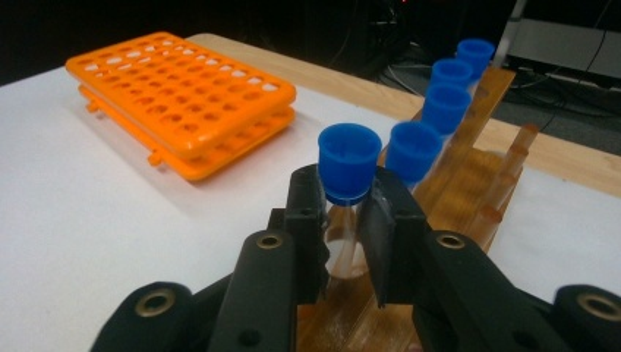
Operator: I'm about to grab the blue cap seen at [350, 143]. How wide is it (inches)? Number only.
Robot: 0.5
Operator: Guess the length of the blue cap seen at [350, 143]. In inches, please. Number only.
Robot: 0.7
Operator: what depth is the blue cap seen at [350, 143] at
In inches, please. Number only.
Robot: 2.8
Operator: Quick one: depth of the orange rack (inches)? Number only.
Robot: 10.7
